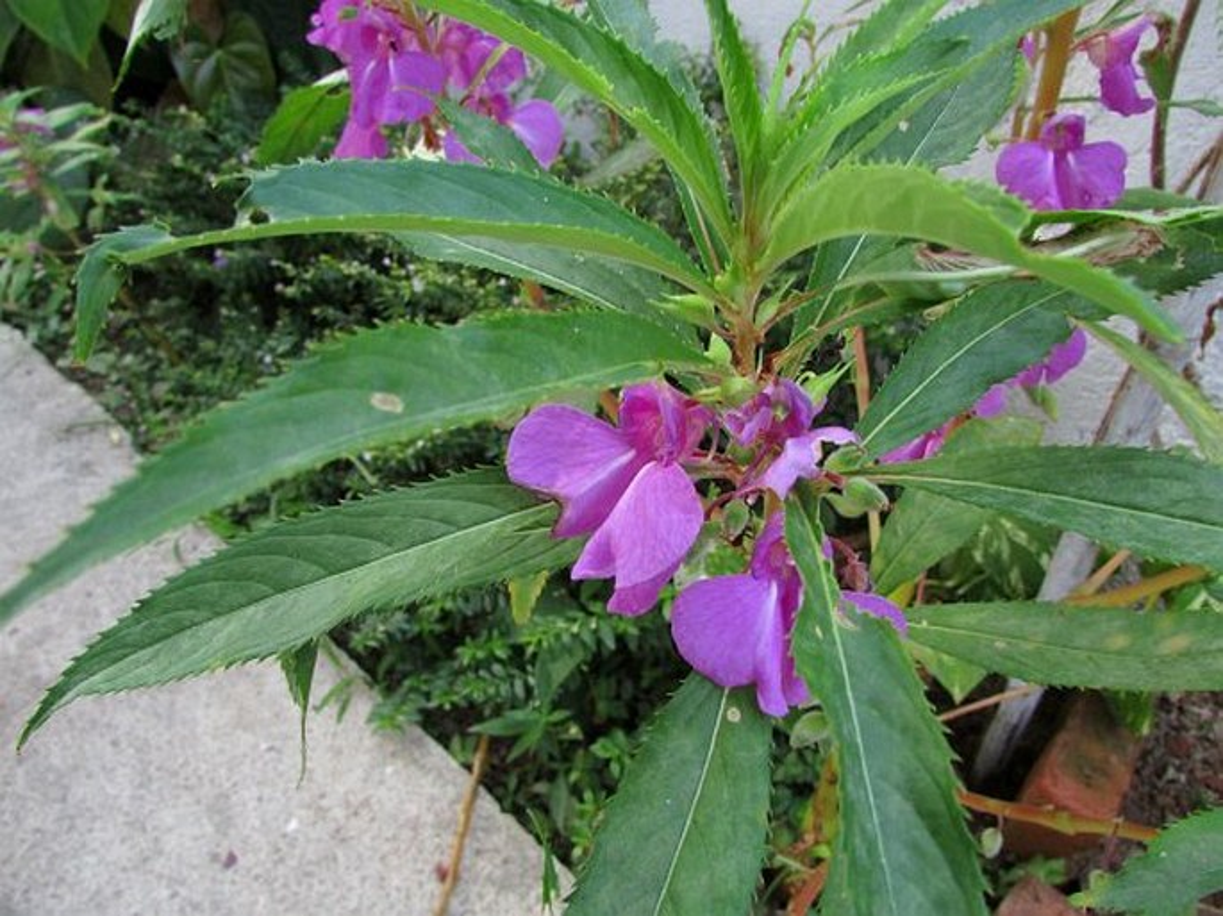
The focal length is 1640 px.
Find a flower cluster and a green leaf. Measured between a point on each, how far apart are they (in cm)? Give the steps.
Flower cluster: pixel (672, 518), depth ~ 29.0 cm
Green leaf: pixel (397, 213), depth ~ 25.9 cm
Offset in the image plane ~ 6.6 cm
Depth offset = 29.0 - 25.9 = 3.1 cm
Total distance = sqrt(offset in the image plane**2 + depth offset**2) = sqrt(6.6**2 + 3.1**2) = 7.3 cm
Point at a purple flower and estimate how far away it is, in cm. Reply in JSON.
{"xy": [757, 624], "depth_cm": 30.9}
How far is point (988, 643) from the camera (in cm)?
35.2
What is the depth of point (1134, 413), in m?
0.412
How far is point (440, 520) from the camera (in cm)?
32.7
